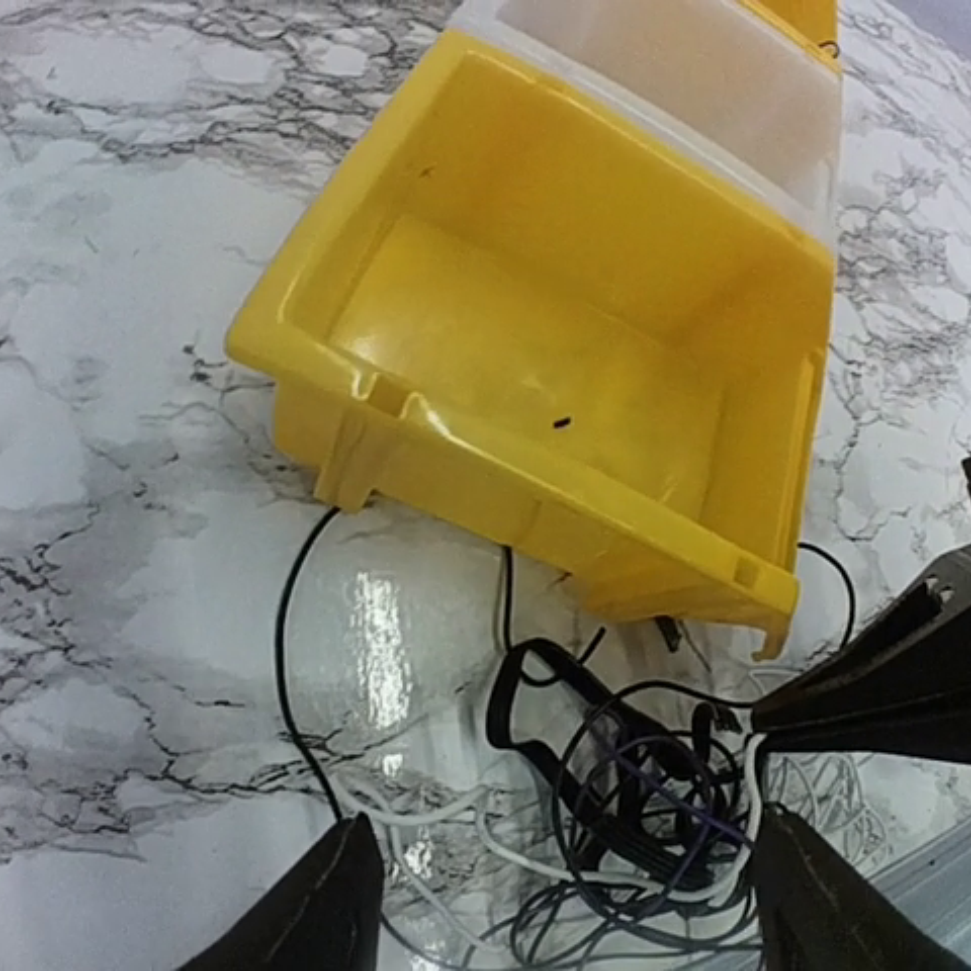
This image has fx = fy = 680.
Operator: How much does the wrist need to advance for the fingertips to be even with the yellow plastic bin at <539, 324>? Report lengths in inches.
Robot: 7.0 in
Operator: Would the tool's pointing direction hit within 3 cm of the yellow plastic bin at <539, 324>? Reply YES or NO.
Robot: NO
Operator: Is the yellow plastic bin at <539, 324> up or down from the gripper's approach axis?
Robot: up
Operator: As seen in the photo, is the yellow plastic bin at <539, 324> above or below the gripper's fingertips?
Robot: above
